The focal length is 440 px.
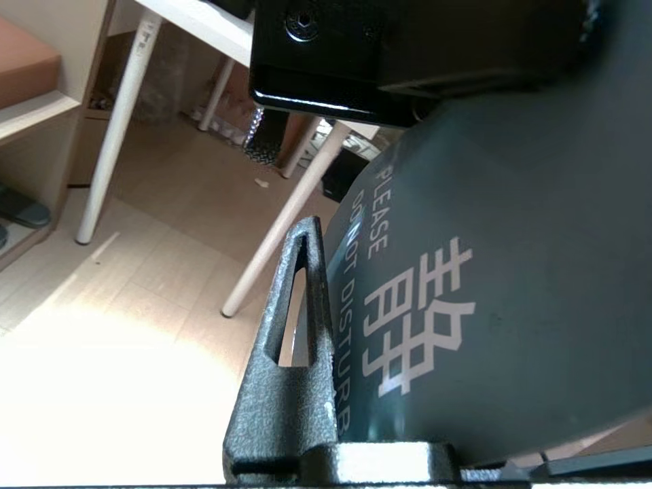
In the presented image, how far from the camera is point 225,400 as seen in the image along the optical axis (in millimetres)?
1133

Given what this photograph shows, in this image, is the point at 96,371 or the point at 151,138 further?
the point at 151,138

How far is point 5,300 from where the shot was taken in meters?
0.982

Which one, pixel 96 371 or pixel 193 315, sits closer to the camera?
pixel 96 371

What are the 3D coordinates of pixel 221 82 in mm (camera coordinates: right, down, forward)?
(-480, -733, 1987)

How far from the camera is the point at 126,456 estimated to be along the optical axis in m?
0.897

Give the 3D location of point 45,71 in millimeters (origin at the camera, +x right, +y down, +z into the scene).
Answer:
(-578, -356, 874)

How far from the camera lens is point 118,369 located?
1.023 m

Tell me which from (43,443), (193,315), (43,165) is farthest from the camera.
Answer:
(193,315)

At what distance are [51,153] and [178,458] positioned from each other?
0.779 meters

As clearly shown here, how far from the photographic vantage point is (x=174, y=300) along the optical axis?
4.189 feet

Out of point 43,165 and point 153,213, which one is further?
point 153,213

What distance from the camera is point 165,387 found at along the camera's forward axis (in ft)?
3.472

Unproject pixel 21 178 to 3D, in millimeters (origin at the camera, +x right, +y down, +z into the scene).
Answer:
(-776, -169, 1075)

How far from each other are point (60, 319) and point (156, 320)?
0.238m

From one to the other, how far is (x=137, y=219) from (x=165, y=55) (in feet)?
2.194

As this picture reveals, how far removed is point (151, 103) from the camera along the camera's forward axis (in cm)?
176.7

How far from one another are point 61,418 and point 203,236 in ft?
2.585

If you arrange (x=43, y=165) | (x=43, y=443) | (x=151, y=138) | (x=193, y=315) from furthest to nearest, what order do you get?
(x=151, y=138), (x=193, y=315), (x=43, y=165), (x=43, y=443)

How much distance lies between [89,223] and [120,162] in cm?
46.4

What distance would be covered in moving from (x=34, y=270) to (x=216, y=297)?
1.673 ft

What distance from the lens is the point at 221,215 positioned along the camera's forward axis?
67.39 inches

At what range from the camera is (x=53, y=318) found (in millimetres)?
1021
